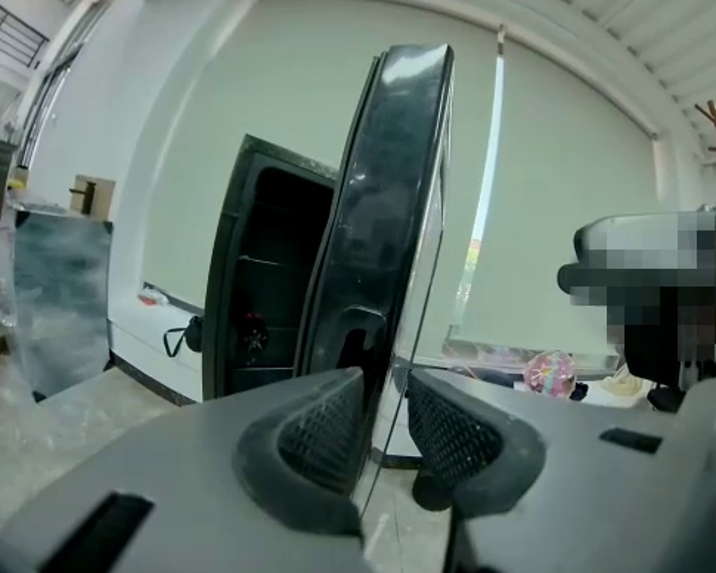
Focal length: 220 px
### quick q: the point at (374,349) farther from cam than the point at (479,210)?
nope

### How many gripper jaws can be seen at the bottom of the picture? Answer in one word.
Two

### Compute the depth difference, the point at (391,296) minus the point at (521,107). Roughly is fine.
-70 cm

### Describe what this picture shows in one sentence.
A gripper with two dark textured jaws is in front of the open door of a dark cabinet, in a bright room with pale blinds behind it.

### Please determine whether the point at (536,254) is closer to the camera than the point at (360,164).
nope

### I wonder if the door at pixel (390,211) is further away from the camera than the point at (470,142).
nope

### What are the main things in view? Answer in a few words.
Gripper jaws, a dark cabinet with its door open, pale blinds, a grey panel, a cardboard piece

